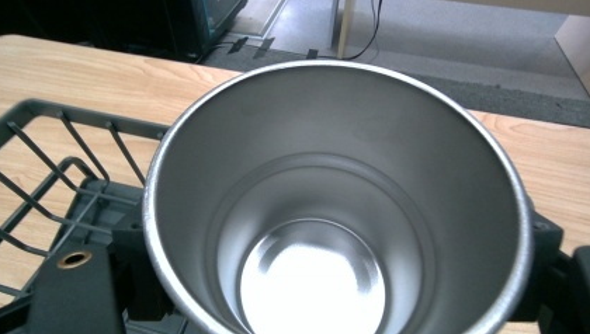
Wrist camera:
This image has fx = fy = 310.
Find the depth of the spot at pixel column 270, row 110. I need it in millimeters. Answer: Its depth is about 80 mm.
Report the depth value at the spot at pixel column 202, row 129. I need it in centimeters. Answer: 7.0 cm or so.
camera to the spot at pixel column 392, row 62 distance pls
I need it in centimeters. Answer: 148.7 cm, roughly.
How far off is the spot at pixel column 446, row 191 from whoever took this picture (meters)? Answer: Somewhere near 0.072 m.
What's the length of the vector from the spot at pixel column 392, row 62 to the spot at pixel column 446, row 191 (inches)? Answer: I'd say 61.7 in.
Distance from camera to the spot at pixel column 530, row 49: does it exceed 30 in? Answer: Yes
